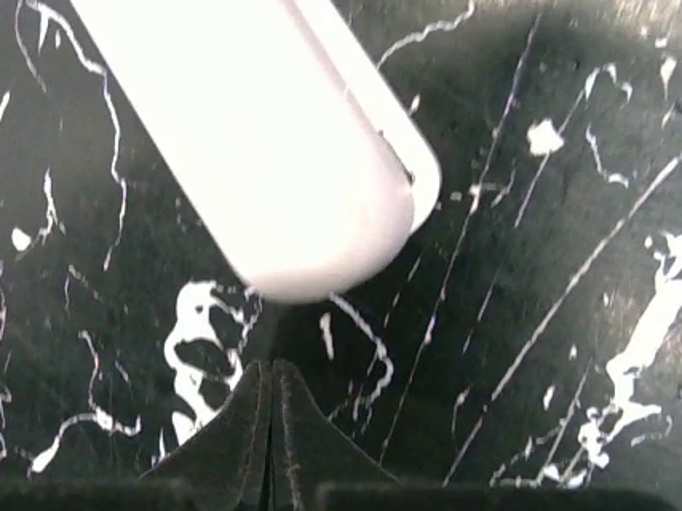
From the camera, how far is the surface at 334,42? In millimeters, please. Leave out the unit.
129
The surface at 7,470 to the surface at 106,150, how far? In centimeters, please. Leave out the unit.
12.0
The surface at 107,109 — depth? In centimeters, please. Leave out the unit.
15.1
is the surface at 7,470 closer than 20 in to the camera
Yes
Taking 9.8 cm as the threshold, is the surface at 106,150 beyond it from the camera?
Yes
